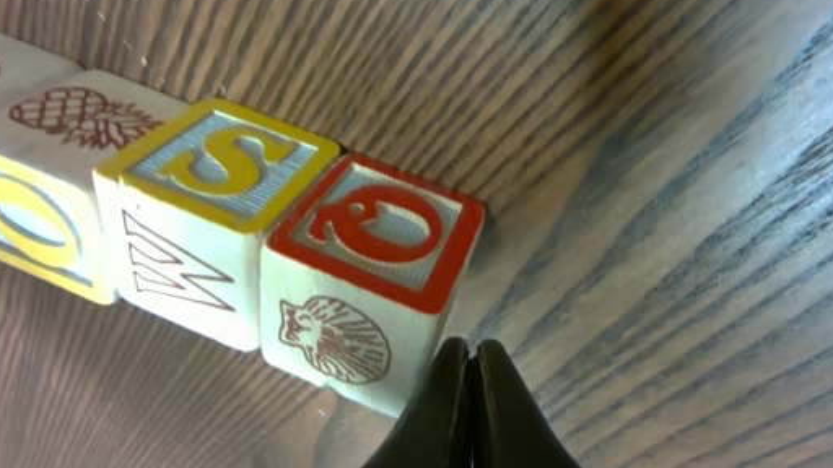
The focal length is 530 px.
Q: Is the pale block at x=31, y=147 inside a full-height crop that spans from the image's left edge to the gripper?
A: Yes
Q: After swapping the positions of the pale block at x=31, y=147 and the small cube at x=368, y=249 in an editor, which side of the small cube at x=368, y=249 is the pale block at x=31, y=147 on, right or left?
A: Right
